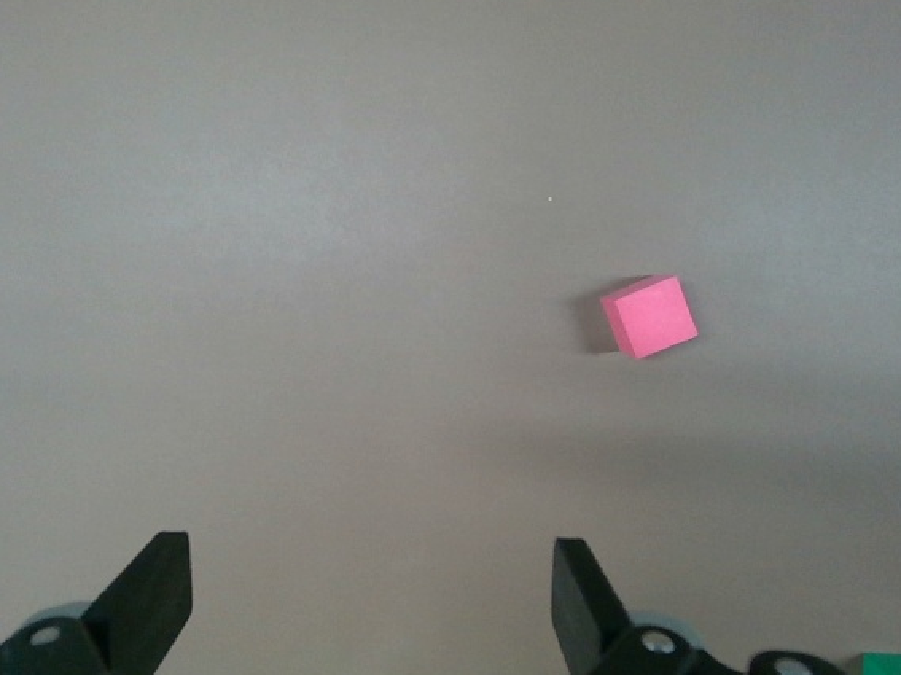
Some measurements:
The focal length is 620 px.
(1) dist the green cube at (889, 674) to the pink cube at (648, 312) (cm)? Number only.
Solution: 44.8
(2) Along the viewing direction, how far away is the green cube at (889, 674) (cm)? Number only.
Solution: 61.5
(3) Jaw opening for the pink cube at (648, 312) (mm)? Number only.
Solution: 67
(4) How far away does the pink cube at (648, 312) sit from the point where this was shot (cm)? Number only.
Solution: 56.1
